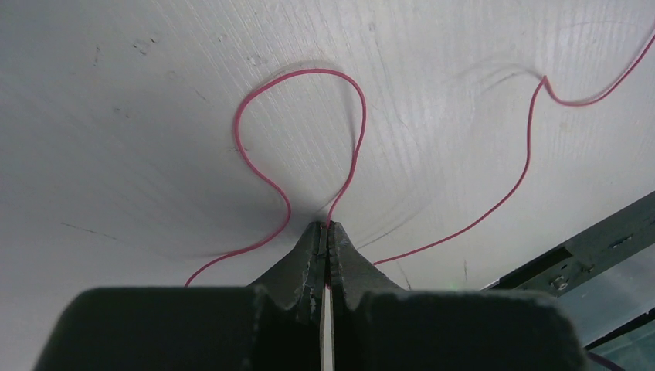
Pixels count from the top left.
Prompt: How far away from the viewer does pixel (367, 62) sit? Answer in a sentence.
Response: Pixel (367, 62) is at a depth of 11.1 cm.

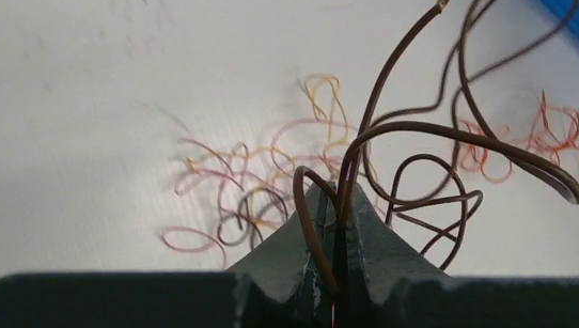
Prompt: How far away from the viewer does pixel (535, 303) sit? Answer in a sentence.
Response: Pixel (535, 303) is at a depth of 3.0 cm.

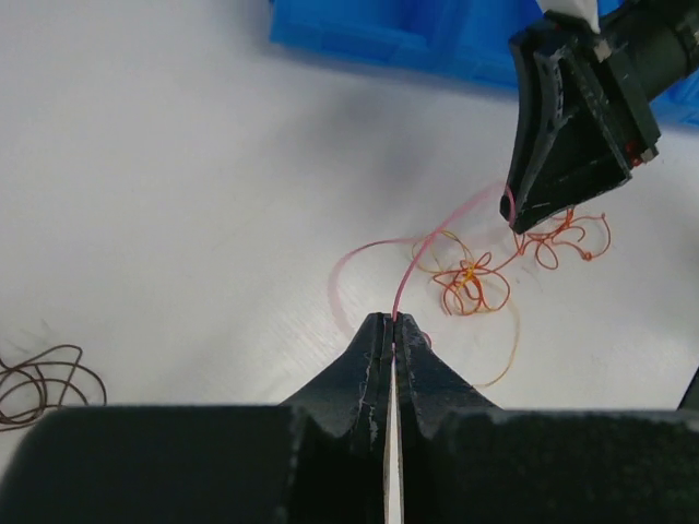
Prompt: How far away from the viewer does pixel (603, 56) sit? Answer in a sentence.
Response: Pixel (603, 56) is at a depth of 23.2 cm.

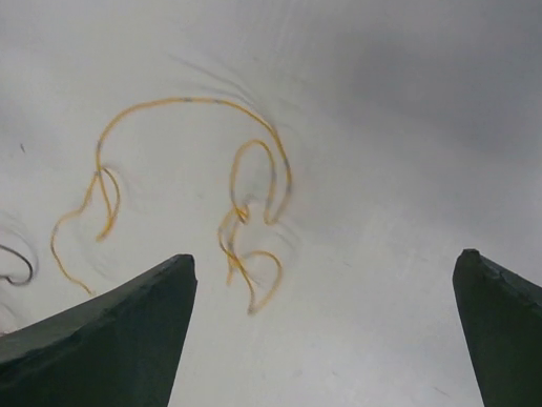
Prompt: How far away from the viewer does pixel (451, 316) sit? Answer in a sentence.
Response: Pixel (451, 316) is at a depth of 22.0 cm.

